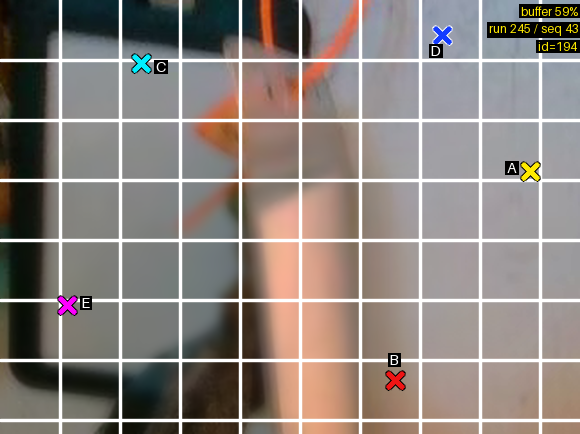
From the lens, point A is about 0.148m away.
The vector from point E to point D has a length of 0.105m.
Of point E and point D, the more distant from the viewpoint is point E.
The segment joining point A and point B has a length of 0.057m.
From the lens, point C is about 0.163m away.
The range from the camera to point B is 0.166m.
